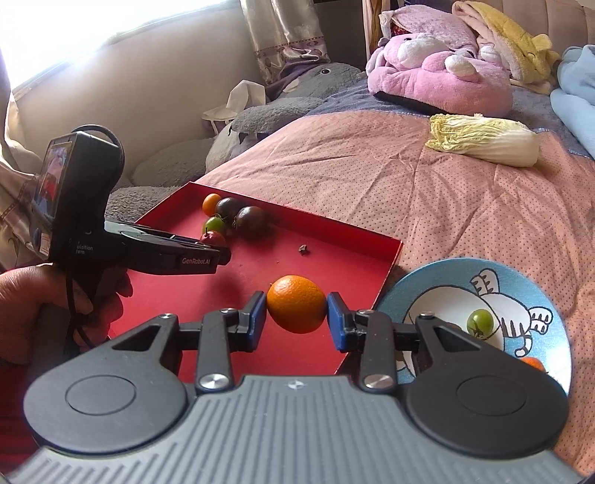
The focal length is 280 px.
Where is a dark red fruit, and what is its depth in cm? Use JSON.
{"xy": [251, 219], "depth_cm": 32.5}
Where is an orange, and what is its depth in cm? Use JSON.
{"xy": [296, 303], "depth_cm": 12.8}
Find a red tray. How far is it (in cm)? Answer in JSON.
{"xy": [348, 259], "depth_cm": 29.3}
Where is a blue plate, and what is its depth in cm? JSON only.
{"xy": [451, 288], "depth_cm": 23.9}
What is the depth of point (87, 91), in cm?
81.4
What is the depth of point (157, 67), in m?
1.018
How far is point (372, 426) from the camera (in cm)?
4.0
